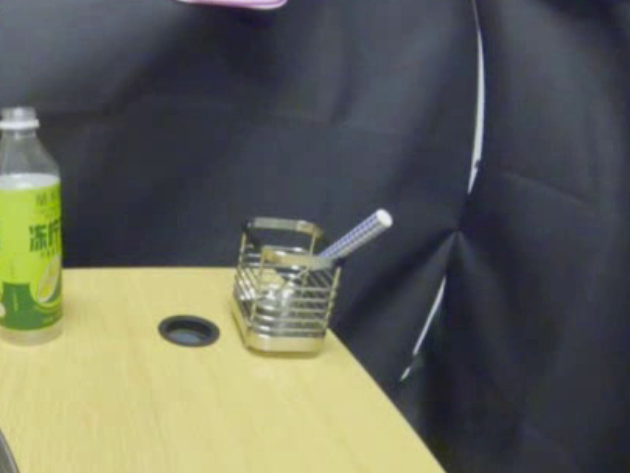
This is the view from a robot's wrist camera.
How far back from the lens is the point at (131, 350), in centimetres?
About 38.4 centimetres
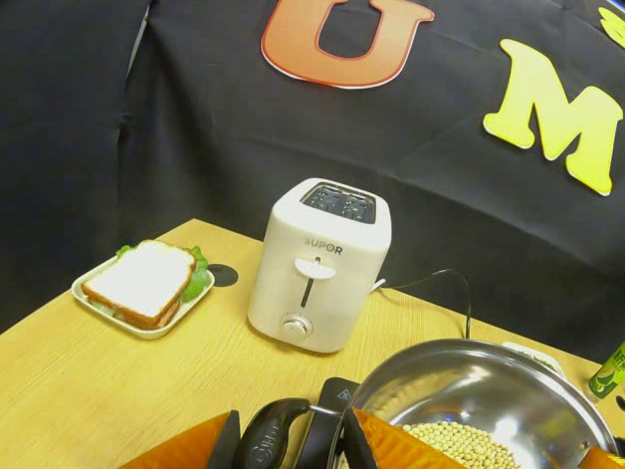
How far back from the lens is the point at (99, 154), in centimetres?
About 53.5 centimetres
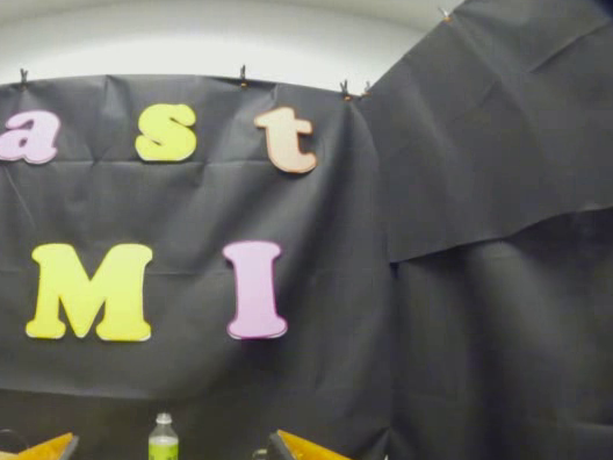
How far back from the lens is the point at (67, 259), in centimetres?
About 90.9 centimetres
